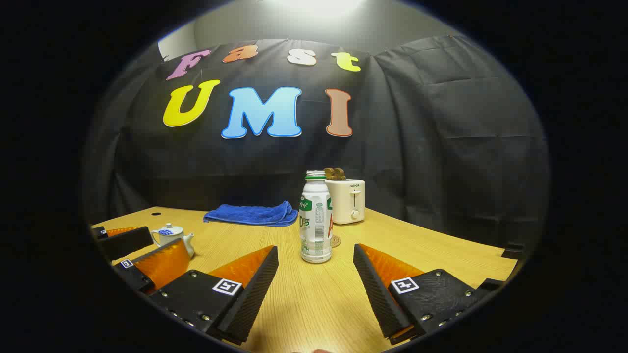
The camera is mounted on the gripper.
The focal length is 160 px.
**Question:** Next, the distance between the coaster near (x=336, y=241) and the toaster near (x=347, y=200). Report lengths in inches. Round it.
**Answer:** 6

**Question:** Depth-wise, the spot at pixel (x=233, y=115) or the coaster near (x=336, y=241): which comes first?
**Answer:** coaster near (x=336, y=241)

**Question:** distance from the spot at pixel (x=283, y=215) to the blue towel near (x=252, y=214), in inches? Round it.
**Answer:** 4

